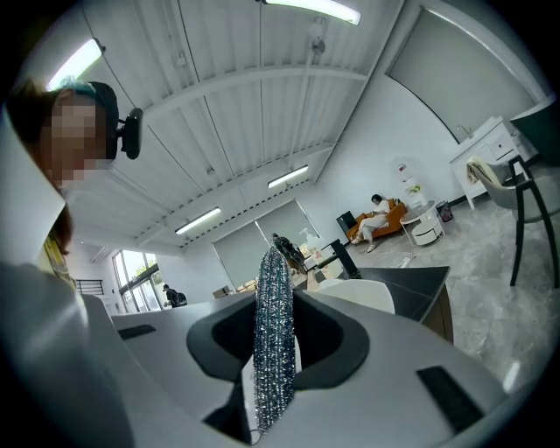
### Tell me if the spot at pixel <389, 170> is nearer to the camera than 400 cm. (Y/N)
Y

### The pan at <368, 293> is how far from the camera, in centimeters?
24.7

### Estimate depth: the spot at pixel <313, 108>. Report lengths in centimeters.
198.7

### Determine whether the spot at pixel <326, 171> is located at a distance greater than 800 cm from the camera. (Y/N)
N

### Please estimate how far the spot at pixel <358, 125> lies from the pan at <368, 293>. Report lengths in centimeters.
344.3

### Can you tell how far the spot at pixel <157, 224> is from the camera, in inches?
89.1

